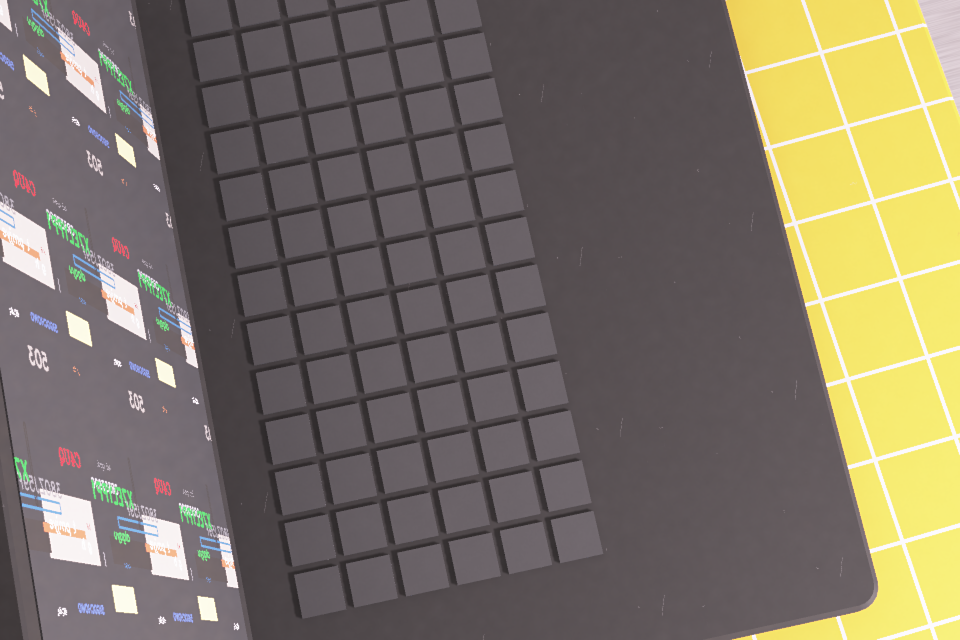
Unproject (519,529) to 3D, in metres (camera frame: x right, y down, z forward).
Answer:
(0.014, 0.076, 0.649)

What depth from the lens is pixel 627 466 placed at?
0.66 m

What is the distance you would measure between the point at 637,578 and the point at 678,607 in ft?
0.06

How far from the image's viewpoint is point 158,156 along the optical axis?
67.1cm

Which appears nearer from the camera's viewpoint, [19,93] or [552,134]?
[19,93]

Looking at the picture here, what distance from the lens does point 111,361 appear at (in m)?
0.56

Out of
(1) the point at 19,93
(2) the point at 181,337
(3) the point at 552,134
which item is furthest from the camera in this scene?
(3) the point at 552,134

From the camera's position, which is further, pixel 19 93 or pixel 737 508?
pixel 737 508

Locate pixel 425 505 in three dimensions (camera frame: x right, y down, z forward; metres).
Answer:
(-0.020, 0.068, 0.651)

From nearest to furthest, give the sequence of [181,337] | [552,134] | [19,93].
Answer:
[19,93]
[181,337]
[552,134]

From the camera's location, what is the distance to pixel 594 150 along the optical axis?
683mm

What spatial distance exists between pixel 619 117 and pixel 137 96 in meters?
0.18

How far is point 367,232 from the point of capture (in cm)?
67.4

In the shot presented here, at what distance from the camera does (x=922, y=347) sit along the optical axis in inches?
26.74

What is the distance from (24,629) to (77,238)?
5.97 inches

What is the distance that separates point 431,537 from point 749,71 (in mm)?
223

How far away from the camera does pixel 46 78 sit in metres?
0.56

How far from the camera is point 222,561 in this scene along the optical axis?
0.62 m

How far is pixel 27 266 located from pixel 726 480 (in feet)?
0.91

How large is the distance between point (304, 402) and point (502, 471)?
0.254 feet

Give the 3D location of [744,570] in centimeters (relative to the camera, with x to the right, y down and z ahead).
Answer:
(9.6, 9.1, 64.8)

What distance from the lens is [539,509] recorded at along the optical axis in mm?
651
